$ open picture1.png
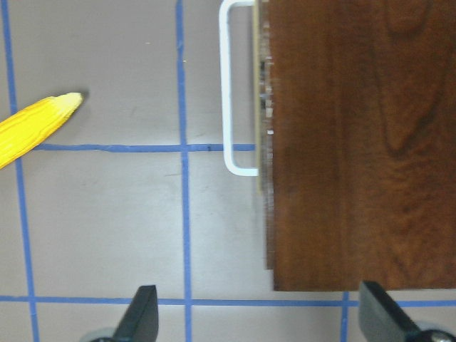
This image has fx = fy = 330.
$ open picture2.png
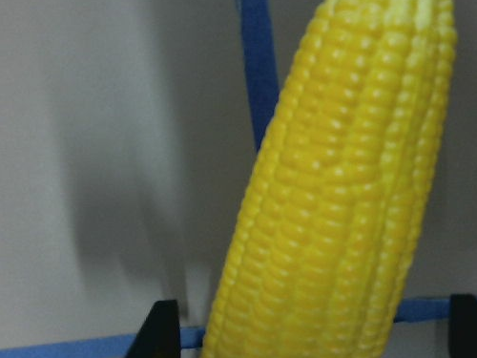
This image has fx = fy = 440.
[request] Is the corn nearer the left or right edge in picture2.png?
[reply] Right.
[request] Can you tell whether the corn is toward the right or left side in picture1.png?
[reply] Left.
